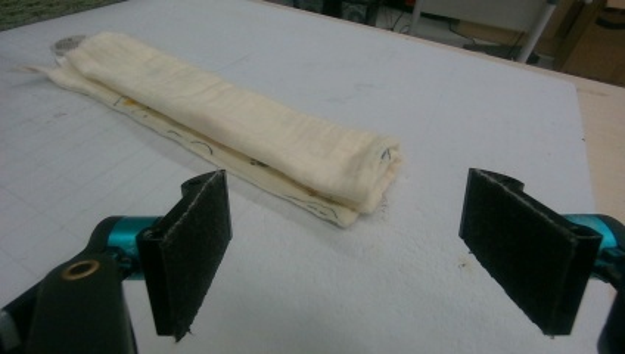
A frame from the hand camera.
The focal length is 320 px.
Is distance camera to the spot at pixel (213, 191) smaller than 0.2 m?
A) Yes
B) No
A)

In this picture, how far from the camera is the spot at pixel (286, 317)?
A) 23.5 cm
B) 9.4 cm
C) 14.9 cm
C)

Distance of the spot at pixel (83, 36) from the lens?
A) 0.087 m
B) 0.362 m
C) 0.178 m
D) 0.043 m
B)

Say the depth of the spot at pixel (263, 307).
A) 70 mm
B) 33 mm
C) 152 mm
C)

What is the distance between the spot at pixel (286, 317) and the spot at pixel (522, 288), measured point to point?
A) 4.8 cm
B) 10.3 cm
B)

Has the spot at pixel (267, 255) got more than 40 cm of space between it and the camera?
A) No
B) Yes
A)

